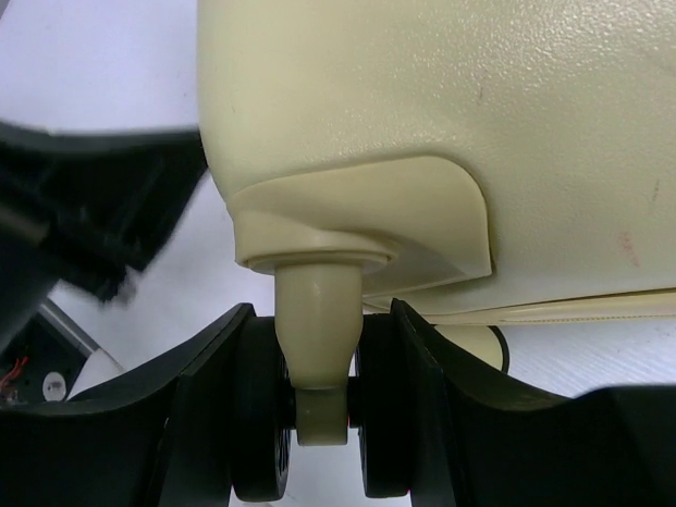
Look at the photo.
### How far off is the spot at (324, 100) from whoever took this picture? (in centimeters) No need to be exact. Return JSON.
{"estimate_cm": 9}

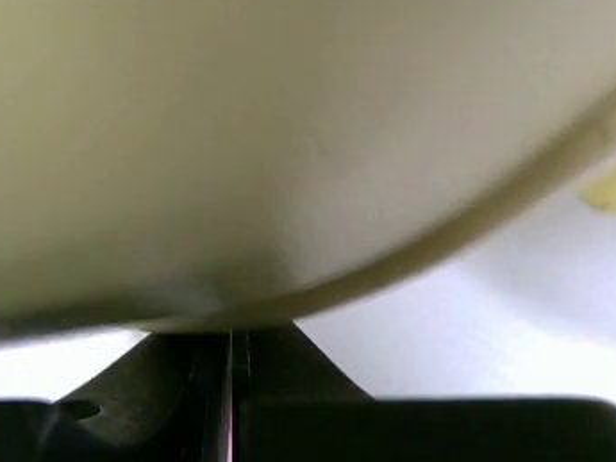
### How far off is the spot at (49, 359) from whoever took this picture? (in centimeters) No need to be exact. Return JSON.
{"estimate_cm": 32}

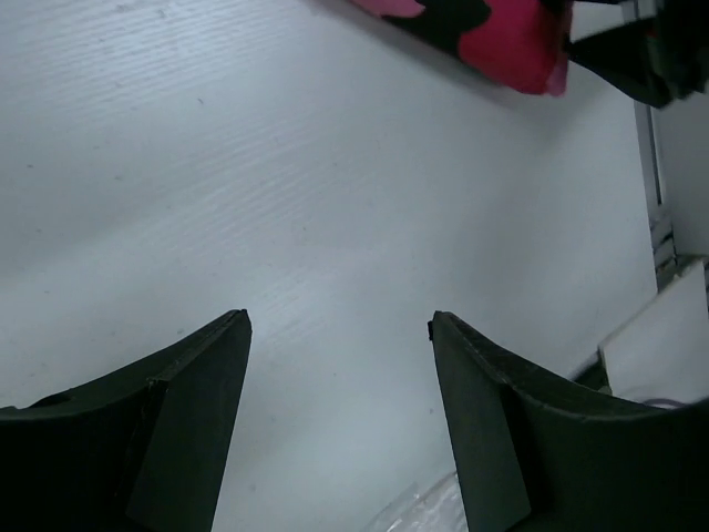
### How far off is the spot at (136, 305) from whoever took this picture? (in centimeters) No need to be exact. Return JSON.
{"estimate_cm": 24}

